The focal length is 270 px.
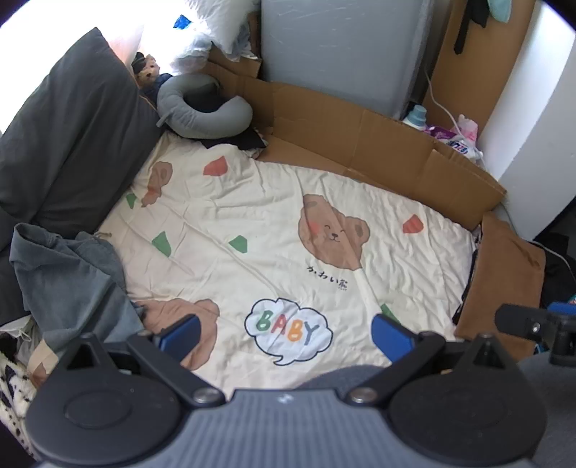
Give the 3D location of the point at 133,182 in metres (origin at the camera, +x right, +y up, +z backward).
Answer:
(-0.428, 0.206, -0.643)

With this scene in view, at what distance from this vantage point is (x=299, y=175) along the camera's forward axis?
0.70 metres

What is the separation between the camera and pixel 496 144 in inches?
20.12

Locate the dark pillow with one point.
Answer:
[68,133]

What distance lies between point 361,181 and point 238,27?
21.79 inches

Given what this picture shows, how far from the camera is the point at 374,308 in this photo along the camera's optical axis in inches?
20.63

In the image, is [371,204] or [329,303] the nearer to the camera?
[329,303]

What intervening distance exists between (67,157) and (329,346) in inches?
28.11

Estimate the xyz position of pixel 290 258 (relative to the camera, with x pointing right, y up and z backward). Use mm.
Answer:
(9, -5, -574)

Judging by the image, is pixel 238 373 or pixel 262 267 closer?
pixel 238 373

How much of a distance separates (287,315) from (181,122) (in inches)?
21.73

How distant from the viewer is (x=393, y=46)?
1.423ft

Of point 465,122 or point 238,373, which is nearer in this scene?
point 238,373

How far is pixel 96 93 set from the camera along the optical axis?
16.69 inches

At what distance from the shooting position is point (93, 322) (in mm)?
438

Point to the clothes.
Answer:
(68, 274)

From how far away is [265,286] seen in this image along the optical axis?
543 mm

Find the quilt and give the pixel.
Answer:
(274, 223)

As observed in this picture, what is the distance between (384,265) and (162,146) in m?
0.67

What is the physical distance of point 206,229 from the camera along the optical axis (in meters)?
0.60
